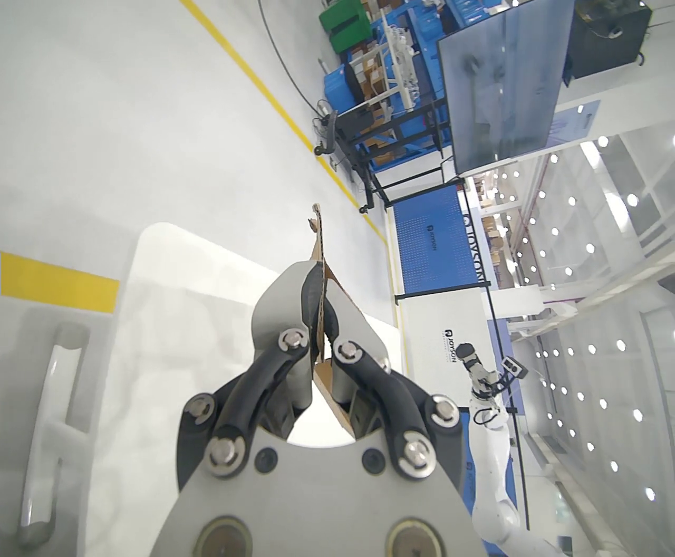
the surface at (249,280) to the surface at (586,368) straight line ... 731 cm
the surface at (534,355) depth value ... 600 cm
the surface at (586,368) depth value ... 480 cm
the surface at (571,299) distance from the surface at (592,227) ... 140 cm
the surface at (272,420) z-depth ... 8 cm
